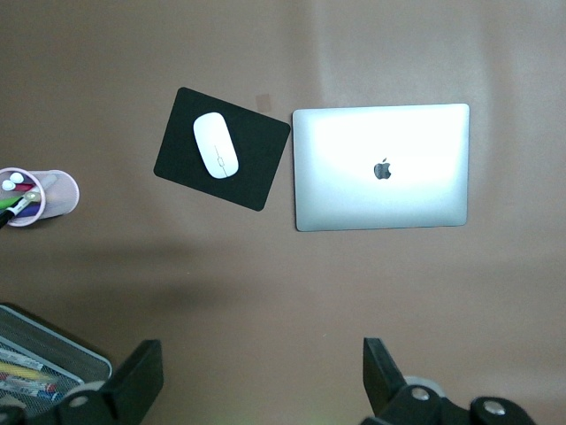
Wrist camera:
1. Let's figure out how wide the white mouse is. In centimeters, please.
5.7 centimetres
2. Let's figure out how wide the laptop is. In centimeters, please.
21.0 centimetres
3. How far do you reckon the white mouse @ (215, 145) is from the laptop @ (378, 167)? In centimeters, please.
28.3 centimetres
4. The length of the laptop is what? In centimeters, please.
30.0 centimetres
